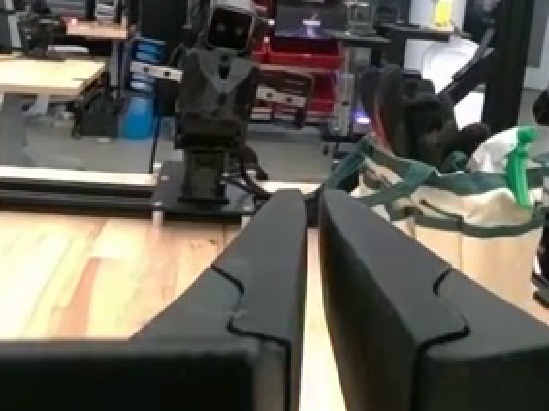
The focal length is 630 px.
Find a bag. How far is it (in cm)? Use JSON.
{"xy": [456, 212], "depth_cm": 53.5}
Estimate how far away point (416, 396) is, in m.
0.06
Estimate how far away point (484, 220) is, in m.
0.53
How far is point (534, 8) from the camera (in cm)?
75.6
